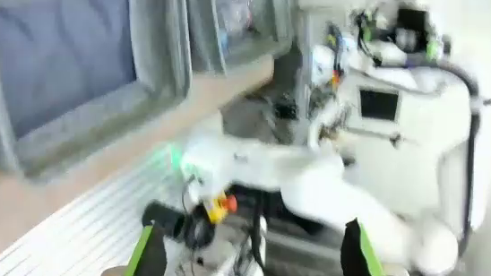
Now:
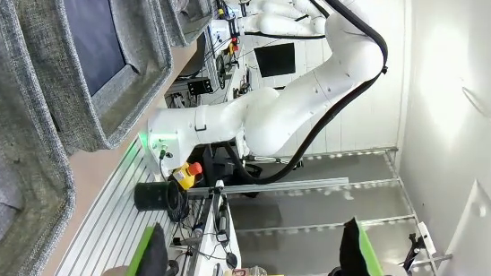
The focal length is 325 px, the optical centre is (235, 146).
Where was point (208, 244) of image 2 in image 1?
out of view
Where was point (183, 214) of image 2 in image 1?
[202, 242]
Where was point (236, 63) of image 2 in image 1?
[332, 95]
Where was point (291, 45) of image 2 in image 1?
[395, 93]
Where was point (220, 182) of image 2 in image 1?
[263, 224]
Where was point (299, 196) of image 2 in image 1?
hidden
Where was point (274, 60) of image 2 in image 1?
[376, 104]
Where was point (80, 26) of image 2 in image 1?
[70, 29]
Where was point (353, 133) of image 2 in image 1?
[435, 202]
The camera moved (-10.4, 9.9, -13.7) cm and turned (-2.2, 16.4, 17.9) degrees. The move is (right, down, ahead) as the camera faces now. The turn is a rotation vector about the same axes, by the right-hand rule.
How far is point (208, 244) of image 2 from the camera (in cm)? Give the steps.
Same point in image 1: out of view, so can't triangulate
Depth by eye ≈ 109.1 cm
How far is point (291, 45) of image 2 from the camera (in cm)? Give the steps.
Same point in image 1: (395, 93)
Lens distortion: too large to triangulate
Depth by eye ≈ 275.0 cm
